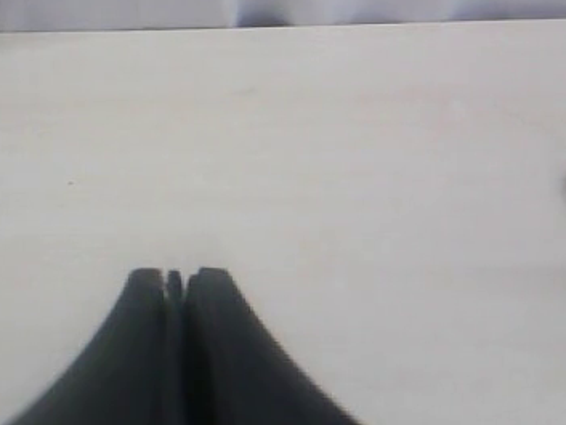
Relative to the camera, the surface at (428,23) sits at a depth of 752 mm.
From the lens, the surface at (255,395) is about 82 mm away.
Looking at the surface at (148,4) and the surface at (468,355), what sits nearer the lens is the surface at (468,355).
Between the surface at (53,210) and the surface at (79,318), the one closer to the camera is the surface at (79,318).
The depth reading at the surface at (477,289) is 461 mm.
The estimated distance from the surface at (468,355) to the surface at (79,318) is 205 mm.
